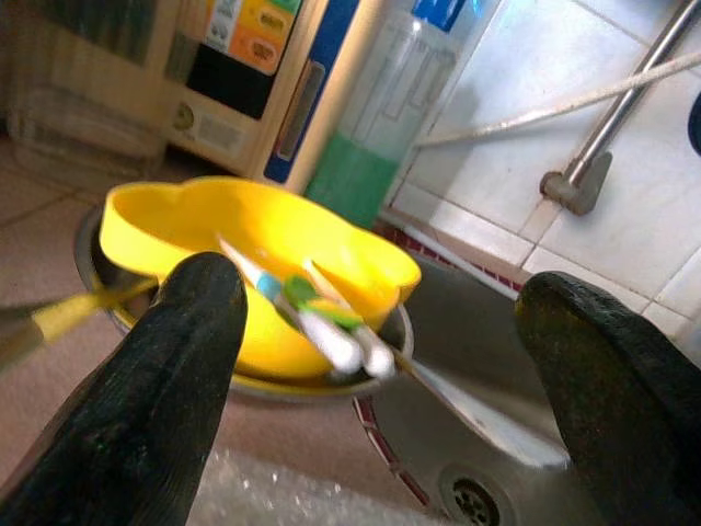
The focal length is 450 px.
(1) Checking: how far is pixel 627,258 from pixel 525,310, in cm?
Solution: 57.6
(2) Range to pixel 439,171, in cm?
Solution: 52.2
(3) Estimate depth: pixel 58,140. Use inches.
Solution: 10.1
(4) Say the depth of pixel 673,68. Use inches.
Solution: 15.2
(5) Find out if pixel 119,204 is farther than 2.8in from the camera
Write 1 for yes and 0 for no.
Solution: 1
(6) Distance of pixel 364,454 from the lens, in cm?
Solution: 19.1
